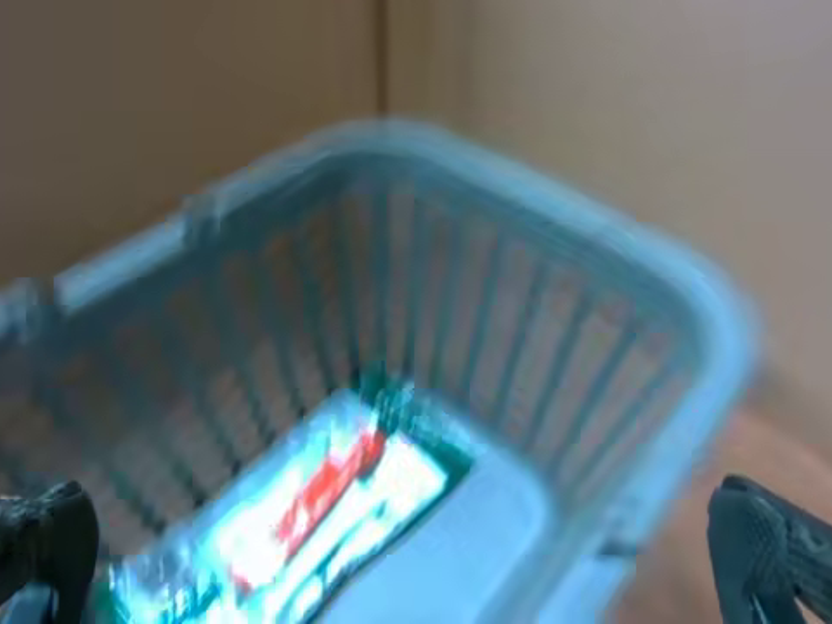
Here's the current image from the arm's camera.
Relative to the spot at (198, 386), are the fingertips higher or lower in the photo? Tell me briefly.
The fingertips are lower in the photo.
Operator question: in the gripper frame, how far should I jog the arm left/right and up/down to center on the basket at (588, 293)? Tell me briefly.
Move the gripper 10.8 cm right and 7.2 cm down.
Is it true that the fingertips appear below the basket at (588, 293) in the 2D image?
Yes.
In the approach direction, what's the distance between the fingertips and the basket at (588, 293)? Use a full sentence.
For the fingertips to be even with the basket at (588, 293), the arm must advance 25.2 cm.
